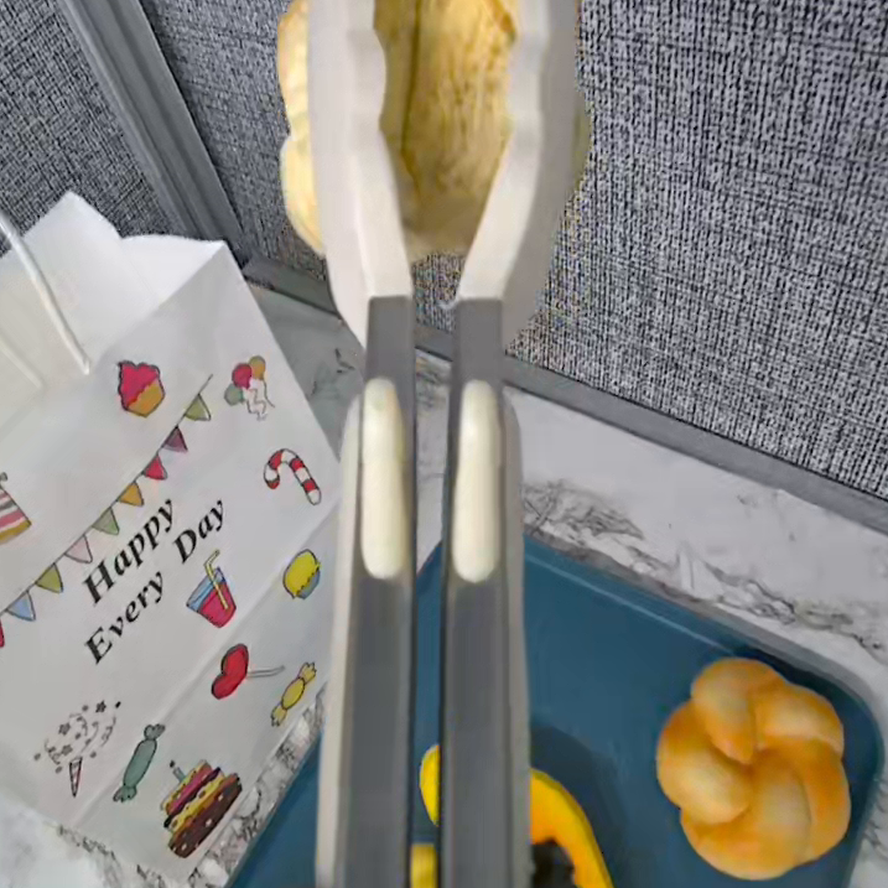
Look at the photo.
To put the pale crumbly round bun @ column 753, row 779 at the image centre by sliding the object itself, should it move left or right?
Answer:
Left.
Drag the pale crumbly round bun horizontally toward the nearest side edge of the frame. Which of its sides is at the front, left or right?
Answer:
Right.
